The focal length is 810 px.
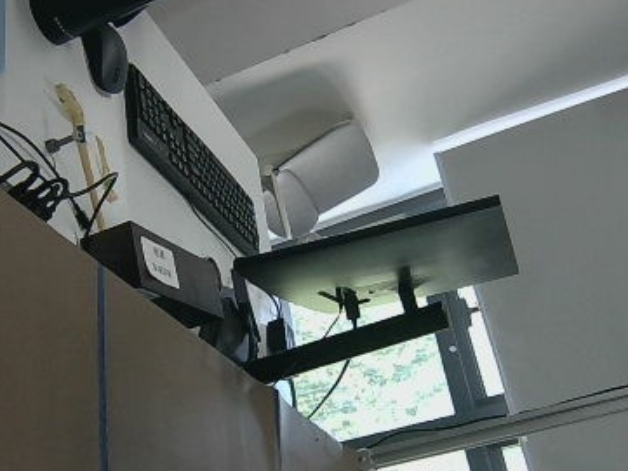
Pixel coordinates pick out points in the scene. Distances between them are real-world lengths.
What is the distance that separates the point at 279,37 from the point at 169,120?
108.6cm

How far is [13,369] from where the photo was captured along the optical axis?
1.802 ft

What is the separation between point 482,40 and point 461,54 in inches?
2.73

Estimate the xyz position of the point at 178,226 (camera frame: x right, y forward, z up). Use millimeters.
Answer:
(-204, 1210, 14)

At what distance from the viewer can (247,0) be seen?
2286 mm

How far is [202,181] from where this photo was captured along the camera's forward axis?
4.318ft

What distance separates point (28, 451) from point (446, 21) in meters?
2.01

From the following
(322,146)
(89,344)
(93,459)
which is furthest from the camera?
(322,146)

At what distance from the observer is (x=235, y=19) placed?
7.537 feet

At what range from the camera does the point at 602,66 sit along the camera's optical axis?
2623 millimetres

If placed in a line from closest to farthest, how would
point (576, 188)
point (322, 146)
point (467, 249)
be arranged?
point (467, 249), point (322, 146), point (576, 188)

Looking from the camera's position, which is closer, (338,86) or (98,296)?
(98,296)

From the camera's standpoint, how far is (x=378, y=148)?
109.55 inches

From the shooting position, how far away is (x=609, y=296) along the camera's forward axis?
252.0 cm

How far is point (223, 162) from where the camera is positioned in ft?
5.01

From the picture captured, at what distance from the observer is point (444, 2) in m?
2.26

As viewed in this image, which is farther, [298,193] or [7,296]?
[298,193]

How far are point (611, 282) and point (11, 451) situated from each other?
2294mm

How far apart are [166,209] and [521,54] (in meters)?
1.63

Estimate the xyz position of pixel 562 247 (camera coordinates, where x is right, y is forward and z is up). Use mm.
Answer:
(773, 2617, -42)

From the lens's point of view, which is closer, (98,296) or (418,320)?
(98,296)

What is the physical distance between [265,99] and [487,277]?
4.435ft

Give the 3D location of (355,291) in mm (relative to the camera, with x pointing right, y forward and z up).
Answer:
(59, 1166, -80)
